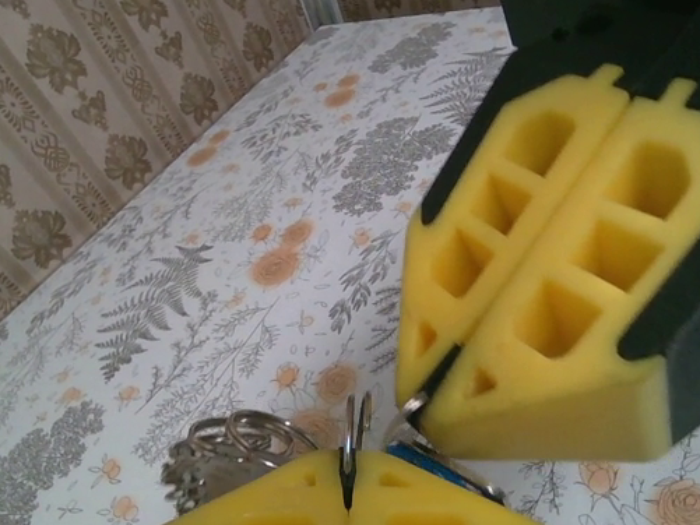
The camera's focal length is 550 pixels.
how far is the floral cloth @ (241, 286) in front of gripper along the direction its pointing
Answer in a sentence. The gripper's remaining advance to be level with the floral cloth @ (241, 286) is 0.343 meters.
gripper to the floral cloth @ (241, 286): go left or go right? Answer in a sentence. The side of the gripper that the floral cloth @ (241, 286) is on is the left.
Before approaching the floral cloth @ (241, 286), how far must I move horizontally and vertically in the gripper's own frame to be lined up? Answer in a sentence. The in-plane displacement from the gripper axis to the floral cloth @ (241, 286) amounts to 0.084 meters to the left and 0.135 meters down.
